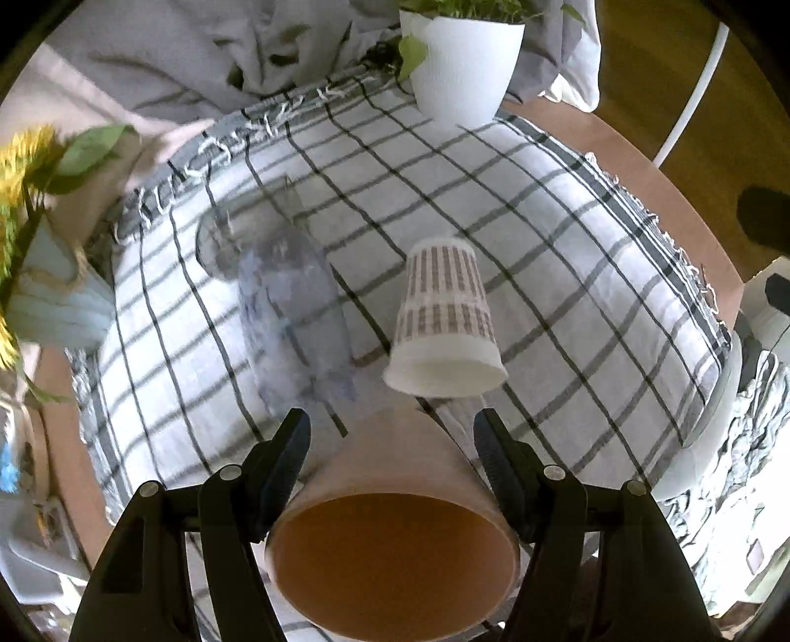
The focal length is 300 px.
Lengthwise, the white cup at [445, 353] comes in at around ten centimetres.
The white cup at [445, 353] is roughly six centimetres across.
